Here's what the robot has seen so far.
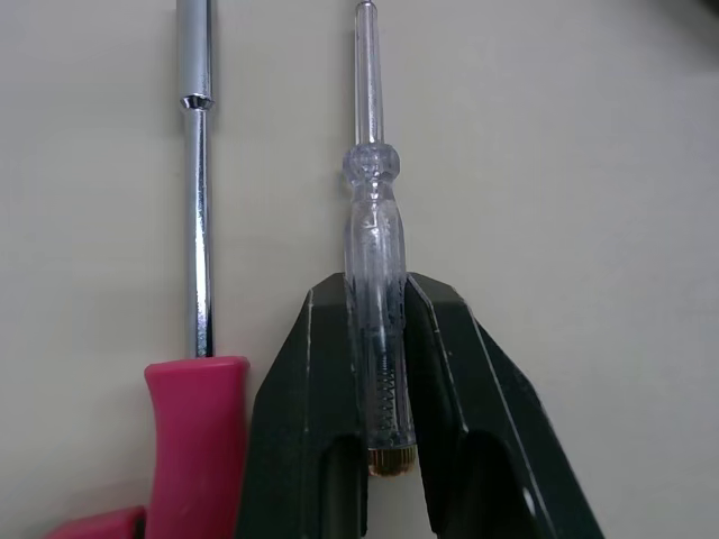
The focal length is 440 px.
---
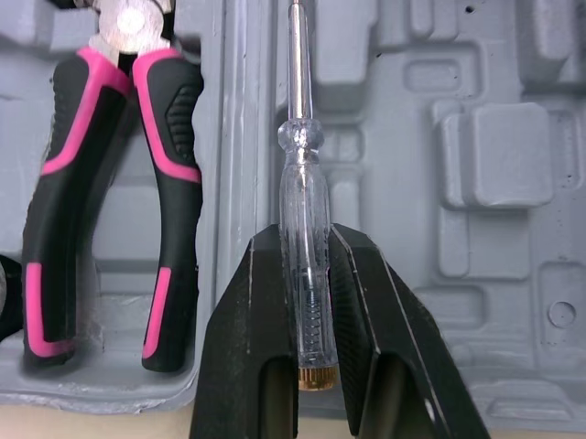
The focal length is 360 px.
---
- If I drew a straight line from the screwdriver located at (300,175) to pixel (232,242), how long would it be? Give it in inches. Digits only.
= 1.1
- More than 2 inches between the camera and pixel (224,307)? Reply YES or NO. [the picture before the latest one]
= YES
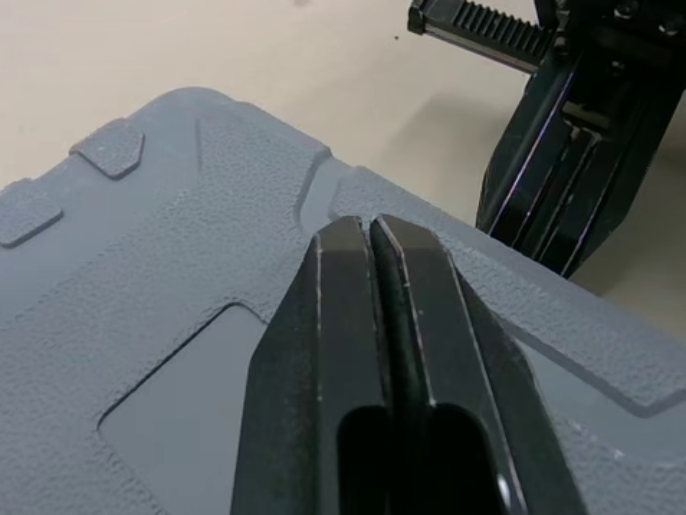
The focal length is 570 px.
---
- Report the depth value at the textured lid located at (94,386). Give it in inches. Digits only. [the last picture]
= 3.7
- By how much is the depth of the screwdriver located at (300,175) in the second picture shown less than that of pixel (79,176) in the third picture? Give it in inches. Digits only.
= 0.9
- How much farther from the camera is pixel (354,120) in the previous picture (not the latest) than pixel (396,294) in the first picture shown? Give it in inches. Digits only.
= 1.1
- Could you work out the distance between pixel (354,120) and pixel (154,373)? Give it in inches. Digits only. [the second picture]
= 4.1
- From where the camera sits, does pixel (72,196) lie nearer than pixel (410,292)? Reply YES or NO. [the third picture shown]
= NO
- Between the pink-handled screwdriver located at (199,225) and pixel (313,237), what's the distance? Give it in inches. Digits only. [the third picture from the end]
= 1.1
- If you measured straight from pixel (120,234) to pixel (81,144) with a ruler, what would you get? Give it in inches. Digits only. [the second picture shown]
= 1.2
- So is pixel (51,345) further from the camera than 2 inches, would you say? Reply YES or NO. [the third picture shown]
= YES
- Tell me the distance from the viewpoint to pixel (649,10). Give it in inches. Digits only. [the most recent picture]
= 5.0
